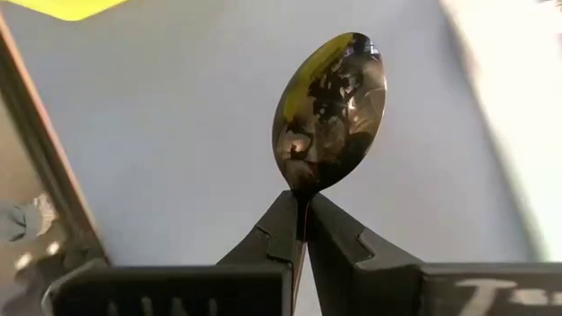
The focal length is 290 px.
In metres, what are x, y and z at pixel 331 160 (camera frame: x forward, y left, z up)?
(0.088, -0.015, -0.001)

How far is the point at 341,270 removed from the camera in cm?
6.6

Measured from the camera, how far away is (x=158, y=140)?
194mm

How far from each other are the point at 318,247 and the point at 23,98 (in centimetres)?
22.7

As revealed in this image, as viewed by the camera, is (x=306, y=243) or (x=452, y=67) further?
(x=452, y=67)

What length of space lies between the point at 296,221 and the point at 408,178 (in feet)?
0.45

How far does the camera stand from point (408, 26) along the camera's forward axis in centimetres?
18.8

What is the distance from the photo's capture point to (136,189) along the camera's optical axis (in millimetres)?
195

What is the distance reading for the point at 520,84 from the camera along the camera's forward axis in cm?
18.1

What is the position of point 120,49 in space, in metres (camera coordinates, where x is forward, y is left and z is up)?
(0.193, 0.108, 0.073)

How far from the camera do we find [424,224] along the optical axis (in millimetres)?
191

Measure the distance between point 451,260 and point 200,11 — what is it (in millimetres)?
233

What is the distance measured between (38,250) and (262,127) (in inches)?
6.38

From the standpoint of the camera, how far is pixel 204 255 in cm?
19.4

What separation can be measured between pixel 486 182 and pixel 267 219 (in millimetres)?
175

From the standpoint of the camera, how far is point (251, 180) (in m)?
0.19

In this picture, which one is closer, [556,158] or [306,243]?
[306,243]

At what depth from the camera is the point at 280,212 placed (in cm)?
8.5

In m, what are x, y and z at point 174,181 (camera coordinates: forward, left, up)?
(0.194, 0.071, -0.016)

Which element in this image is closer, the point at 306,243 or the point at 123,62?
the point at 306,243

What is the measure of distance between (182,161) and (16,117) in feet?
0.39
